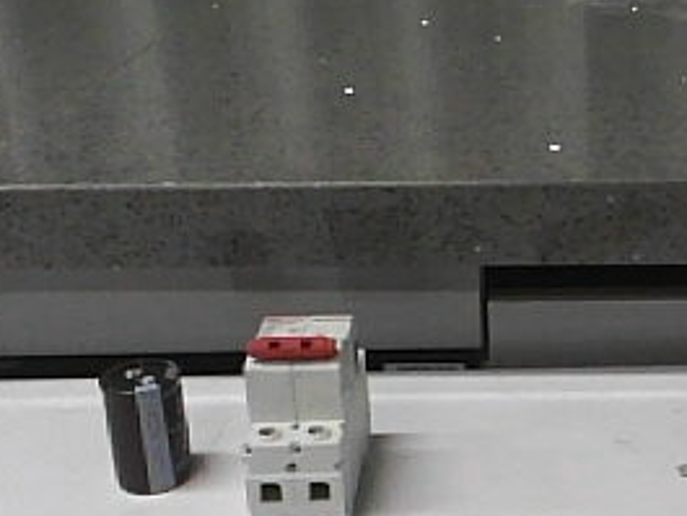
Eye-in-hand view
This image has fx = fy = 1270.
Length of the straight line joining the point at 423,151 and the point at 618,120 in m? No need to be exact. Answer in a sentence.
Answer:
The vector from the point at 423,151 to the point at 618,120 has a length of 0.10 metres.
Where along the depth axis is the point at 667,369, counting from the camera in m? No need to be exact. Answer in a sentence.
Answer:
The z-distance from the camera to the point at 667,369 is 0.56 metres.
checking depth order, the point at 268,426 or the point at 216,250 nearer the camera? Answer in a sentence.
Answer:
Weighing the point at 268,426 against the point at 216,250 for camera distance, the nearer is the point at 268,426.
